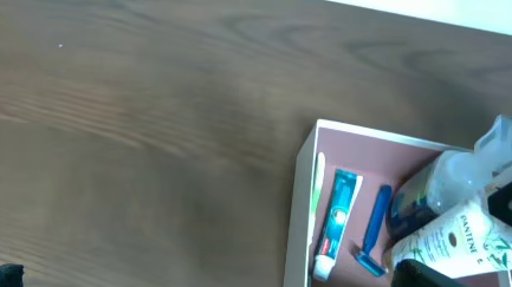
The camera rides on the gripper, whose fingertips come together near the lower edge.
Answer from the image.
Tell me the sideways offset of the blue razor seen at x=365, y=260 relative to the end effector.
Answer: Right 0.187 m.
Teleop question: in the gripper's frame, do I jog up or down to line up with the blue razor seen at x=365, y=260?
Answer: Down.
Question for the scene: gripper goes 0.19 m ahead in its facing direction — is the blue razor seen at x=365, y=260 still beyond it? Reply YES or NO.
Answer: YES.
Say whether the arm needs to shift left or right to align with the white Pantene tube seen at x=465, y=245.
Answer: Right.
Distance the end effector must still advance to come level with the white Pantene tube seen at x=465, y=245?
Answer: 0.177 m.
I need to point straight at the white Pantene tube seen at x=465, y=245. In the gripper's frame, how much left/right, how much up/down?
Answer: Right 0.219 m, then down 0.139 m.
